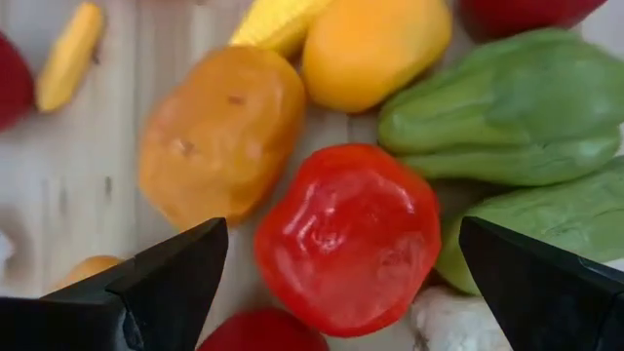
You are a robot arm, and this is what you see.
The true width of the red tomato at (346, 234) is 6.2cm.
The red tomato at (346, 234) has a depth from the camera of 11.6cm.
